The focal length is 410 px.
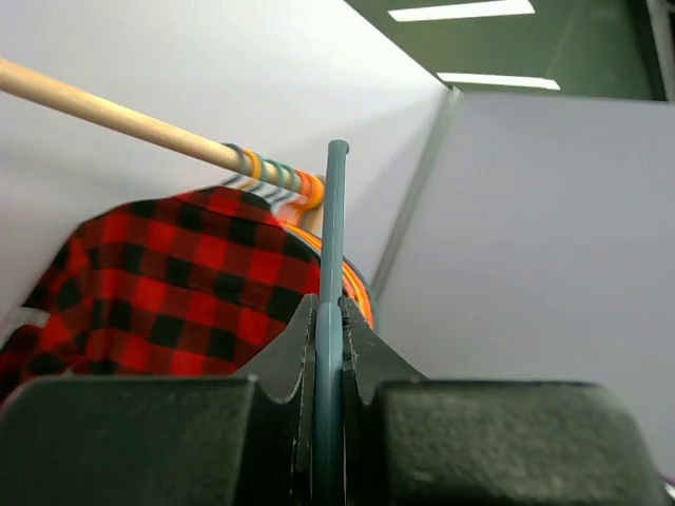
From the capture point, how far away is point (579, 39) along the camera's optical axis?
2498 mm

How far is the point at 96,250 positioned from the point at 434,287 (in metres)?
0.76

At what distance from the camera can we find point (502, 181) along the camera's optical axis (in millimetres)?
978

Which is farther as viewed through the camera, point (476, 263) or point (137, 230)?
point (476, 263)

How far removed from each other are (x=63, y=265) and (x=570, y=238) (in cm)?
91.8

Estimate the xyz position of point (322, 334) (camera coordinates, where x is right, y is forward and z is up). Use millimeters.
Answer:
(-4, 108, -20)

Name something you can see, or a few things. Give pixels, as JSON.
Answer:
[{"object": "teal hanger", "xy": [335, 211]}]

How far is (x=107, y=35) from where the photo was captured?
0.56 meters

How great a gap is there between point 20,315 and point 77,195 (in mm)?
191

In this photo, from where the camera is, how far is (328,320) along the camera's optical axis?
0.368 feet

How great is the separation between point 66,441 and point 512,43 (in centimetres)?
305.6

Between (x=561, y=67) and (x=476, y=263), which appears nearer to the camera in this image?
(x=476, y=263)

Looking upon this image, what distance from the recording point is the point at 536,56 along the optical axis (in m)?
2.59

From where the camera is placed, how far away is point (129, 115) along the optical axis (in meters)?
0.45

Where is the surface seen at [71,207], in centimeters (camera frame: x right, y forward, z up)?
(-39.8, 60.4, 7.4)

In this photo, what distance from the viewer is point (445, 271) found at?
103.9 centimetres

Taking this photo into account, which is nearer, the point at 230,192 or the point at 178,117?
the point at 230,192

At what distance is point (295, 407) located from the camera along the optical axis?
70mm
